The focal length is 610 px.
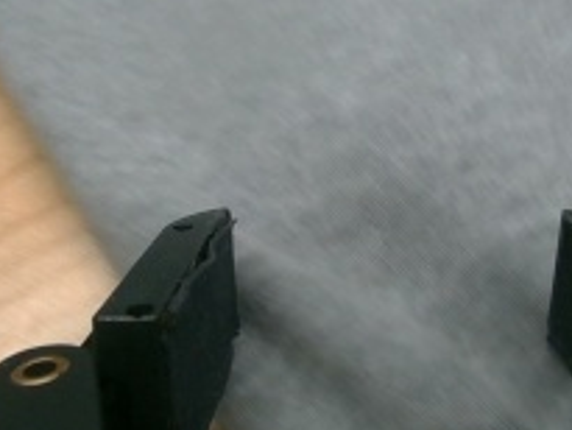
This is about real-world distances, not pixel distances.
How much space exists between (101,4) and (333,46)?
0.212 ft

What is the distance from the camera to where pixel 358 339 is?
9.4 centimetres

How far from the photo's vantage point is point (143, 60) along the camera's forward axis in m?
0.153

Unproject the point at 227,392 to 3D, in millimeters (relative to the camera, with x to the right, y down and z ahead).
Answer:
(-9, 27, 94)

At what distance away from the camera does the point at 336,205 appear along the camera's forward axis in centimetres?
11.2

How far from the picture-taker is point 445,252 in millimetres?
105

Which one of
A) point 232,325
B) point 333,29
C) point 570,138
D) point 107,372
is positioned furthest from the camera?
point 333,29

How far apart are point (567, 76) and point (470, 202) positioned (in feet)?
0.160

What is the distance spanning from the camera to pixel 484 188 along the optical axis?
0.373 feet

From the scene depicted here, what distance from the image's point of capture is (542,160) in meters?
0.119

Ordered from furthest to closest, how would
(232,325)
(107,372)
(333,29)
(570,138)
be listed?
(333,29) > (570,138) > (232,325) > (107,372)

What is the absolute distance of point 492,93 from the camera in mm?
132

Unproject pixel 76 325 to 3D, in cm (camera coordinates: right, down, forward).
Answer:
(-4.0, 2.1, 11.9)

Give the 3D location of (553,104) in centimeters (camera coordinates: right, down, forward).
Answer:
(5.9, -2.4, 13.0)

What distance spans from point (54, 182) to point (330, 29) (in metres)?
0.073

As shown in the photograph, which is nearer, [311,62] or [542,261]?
[542,261]

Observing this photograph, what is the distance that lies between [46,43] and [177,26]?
3.3 centimetres

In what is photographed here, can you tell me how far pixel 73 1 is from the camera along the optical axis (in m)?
0.165

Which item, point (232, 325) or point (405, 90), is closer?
point (232, 325)

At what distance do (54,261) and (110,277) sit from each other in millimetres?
13

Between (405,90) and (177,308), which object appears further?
(405,90)

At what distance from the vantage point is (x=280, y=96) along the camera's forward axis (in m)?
0.132

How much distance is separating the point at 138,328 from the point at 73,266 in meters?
0.064
